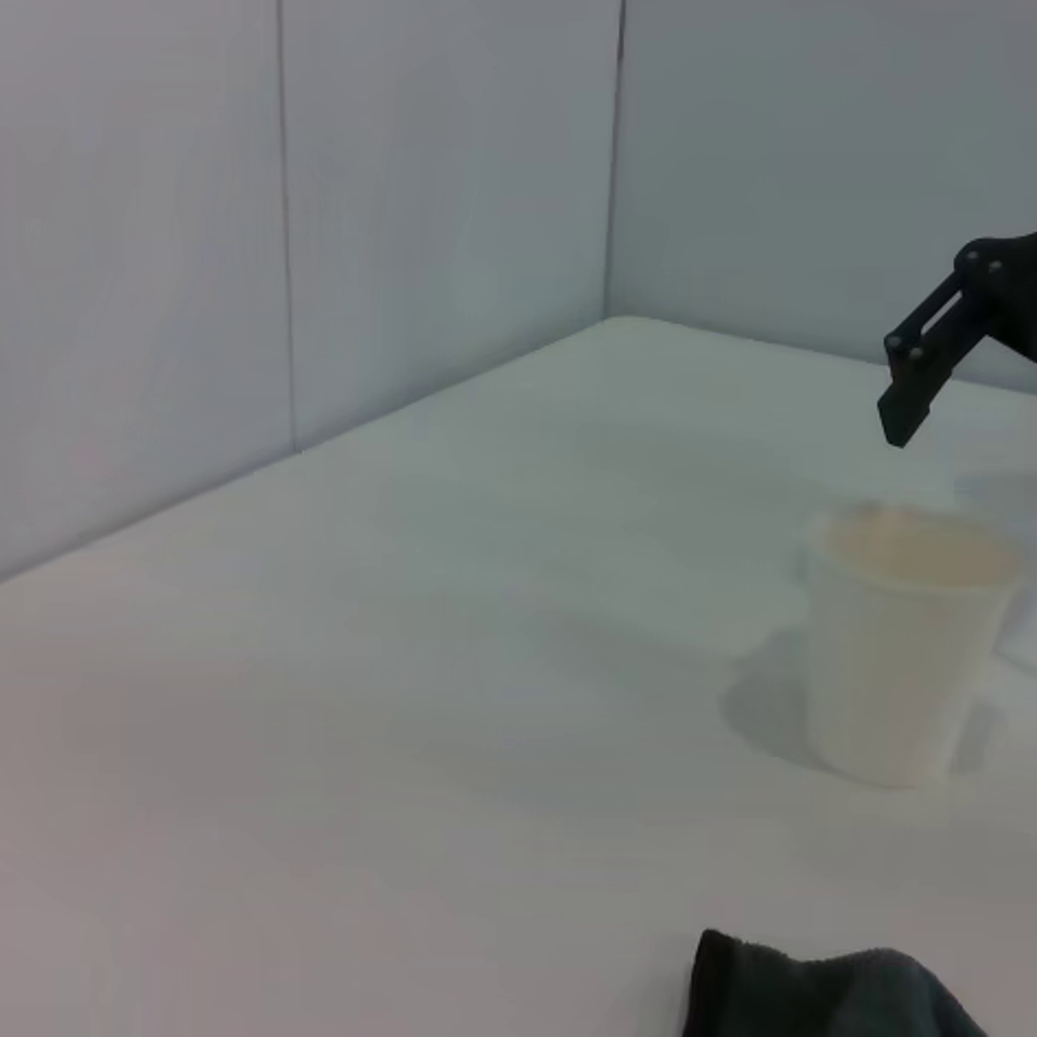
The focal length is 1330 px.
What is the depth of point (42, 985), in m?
0.344
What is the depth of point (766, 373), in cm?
90.7
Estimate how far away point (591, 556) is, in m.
0.610
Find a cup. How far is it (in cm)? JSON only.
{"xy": [902, 646], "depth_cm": 43.6}
